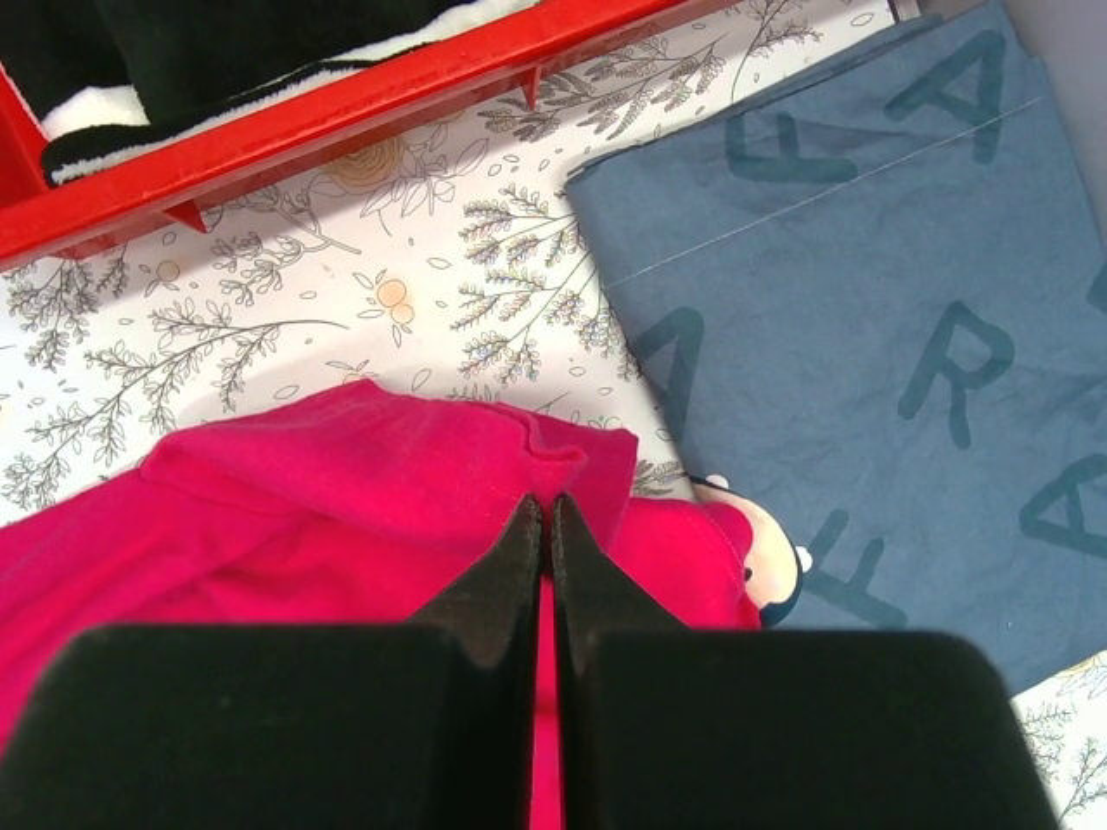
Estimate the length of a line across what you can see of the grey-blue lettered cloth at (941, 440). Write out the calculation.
True size ≈ 29.4 cm
Endpoints: (781, 84), (1046, 674)
Size in the image = √((1046 − 781)² + (674 − 84)²) = 647 px
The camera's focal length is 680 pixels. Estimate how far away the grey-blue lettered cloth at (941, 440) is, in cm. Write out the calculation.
Distance from the camera = focal length × true size / size in the image = 680 × 29.4 / 647 = 30.9 cm
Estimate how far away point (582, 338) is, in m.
0.30
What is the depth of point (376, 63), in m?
0.23
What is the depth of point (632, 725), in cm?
3.1
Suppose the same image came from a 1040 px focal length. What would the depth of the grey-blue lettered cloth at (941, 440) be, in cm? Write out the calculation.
Distance from the camera = focal length × true size / size in the image = 1040 × 29.4 / 647 = 47.3 cm
